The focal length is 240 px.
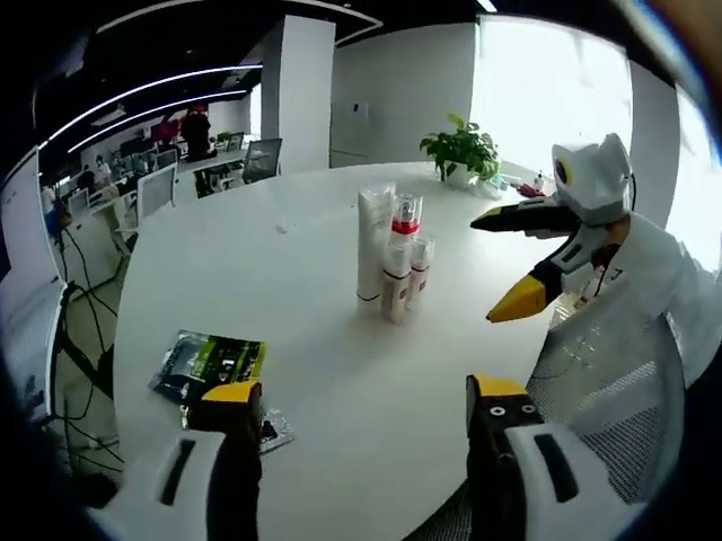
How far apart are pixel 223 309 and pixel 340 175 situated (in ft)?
3.016

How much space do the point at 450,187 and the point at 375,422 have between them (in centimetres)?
105.1

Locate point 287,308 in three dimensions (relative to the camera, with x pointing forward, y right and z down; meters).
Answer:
(0.348, -0.119, 0.057)

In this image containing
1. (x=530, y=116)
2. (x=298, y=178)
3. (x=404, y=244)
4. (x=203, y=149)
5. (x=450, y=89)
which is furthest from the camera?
(x=203, y=149)

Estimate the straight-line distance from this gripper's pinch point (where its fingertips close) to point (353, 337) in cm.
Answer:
19.1

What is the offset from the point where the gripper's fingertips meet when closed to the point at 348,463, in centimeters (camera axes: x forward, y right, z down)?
(5.0, -1.4, 13.7)

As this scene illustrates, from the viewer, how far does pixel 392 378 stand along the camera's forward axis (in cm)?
26.1

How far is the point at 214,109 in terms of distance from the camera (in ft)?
11.558

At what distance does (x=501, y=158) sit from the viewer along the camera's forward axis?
1.998 metres

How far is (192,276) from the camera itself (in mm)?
393

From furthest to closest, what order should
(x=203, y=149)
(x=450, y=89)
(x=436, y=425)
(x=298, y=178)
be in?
(x=203, y=149) > (x=450, y=89) > (x=298, y=178) > (x=436, y=425)

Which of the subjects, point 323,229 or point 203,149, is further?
point 203,149

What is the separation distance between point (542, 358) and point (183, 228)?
942mm

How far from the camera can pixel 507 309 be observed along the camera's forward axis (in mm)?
151

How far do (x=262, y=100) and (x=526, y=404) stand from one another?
3555 mm

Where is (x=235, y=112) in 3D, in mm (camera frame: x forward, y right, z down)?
(3875, -2917, -3568)

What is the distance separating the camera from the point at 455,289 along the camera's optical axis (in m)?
0.405

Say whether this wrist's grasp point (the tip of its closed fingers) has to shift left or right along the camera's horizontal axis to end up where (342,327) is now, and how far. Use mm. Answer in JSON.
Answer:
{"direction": "left", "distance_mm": 29}

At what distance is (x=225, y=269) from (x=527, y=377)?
55.3cm

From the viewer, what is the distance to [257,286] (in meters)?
0.385

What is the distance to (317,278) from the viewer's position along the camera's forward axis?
1.345 feet

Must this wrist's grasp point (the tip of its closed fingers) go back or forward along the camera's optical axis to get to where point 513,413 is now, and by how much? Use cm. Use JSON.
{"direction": "back", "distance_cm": 6.1}

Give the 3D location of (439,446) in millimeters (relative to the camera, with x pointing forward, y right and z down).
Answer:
(188, 77, 182)

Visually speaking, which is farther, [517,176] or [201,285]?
[517,176]

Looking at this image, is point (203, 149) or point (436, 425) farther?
point (203, 149)

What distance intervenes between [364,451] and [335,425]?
42 millimetres

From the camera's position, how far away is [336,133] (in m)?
3.303
